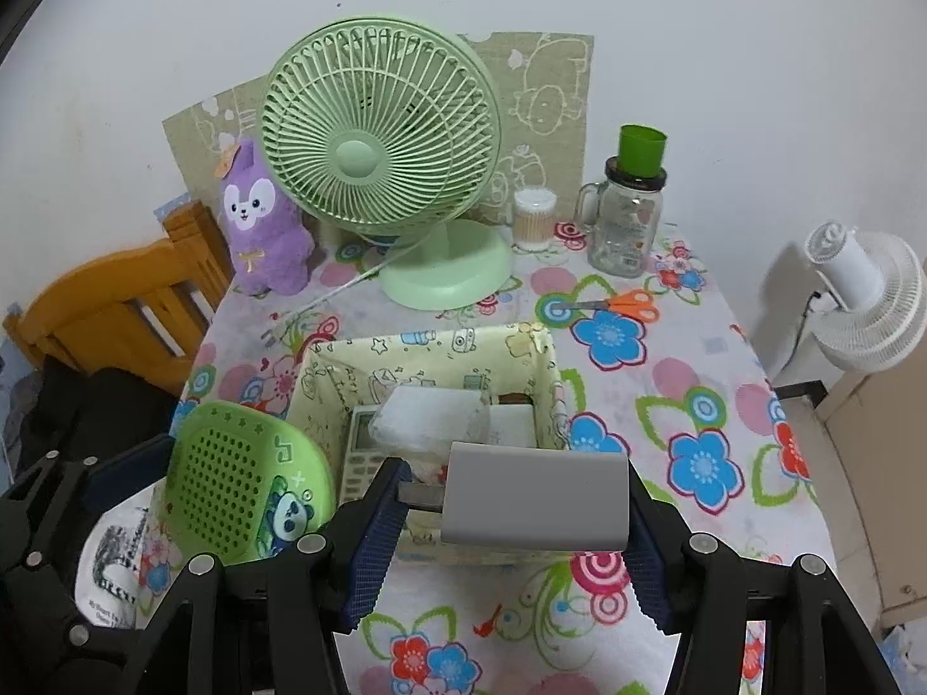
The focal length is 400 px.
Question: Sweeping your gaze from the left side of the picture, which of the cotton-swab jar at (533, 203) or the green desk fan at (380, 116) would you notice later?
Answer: the cotton-swab jar

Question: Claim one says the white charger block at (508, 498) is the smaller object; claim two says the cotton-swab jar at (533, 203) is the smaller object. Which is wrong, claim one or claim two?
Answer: claim two

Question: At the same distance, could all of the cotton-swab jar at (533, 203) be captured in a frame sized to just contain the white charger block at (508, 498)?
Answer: no

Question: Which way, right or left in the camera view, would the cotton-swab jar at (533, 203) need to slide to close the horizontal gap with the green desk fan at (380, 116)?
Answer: left

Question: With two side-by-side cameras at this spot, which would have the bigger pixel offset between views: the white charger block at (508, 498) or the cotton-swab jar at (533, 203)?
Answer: the white charger block

